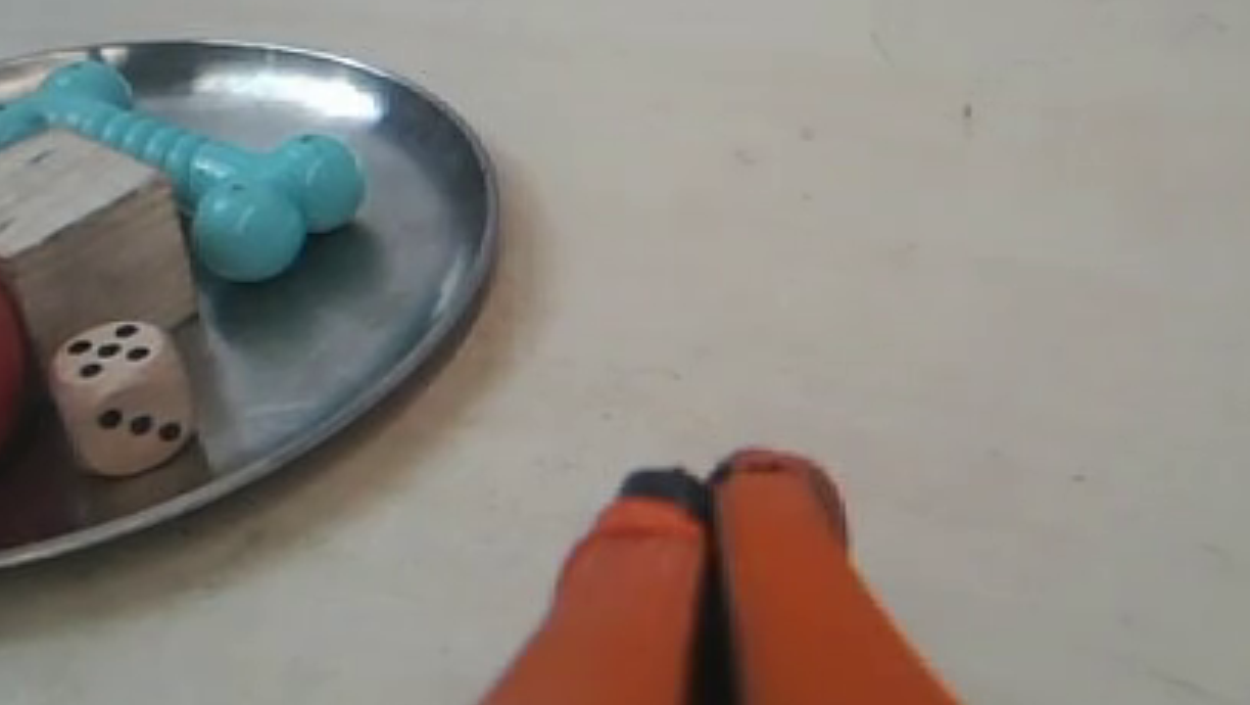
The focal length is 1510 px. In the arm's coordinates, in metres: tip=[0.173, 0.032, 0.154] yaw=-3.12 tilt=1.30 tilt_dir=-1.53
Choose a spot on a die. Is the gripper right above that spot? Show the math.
Die: at (121, 384)
Spot straight below the gripper: below the image
Error right in the image ≈ -0.151 m
Error up in the image ≈ 0.197 m
Image right, in the arm's axes = (cos(yaw), sin(yaw)) = (cos(-3.12), sin(-3.12)) = (-1.000, -0.022)
Image up, in the arm's axes = (-sin(yaw), cos(yaw)) = (0.022, -1.000)
Move = error right · image right + error up · image up = -0.151 · (-1.000, -0.022) + 0.197 · (0.022, -1.000) = (0.155, -0.194) m
Goal = tip + move = (0.173, 0.032) + (0.155, -0.194) = (0.328, -0.162) m
Length of the move = √(0.155² + (-0.194)²) = 0.248 m
Lined up (within 0.02 m)? 0.248 ≥ 0.02, so no
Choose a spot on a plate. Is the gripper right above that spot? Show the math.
Plate: at (298, 354)
Spot straight below the gripper: below the image
Error right in the image ≈ -0.123 m
Error up in the image ≈ 0.240 m
Image right, in the arm's axes = (cos(yaw), sin(yaw)) = (cos(-3.12), sin(-3.12)) = (-1.000, -0.022)
Image up, in the arm's axes = (-sin(yaw), cos(yaw)) = (0.022, -1.000)
Move = error right · image right + error up · image up = -0.123 · (-1.000, -0.022) + 0.240 · (0.022, -1.000) = (0.128, -0.237) m
Goal = tip + move = (0.173, 0.032) + (0.128, -0.237) = (0.301, -0.205) m
Length of the move = √(0.128² + (-0.237)²) = 0.269 m
Lined up (within 0.02 m)? 0.269 ≥ 0.02, so no
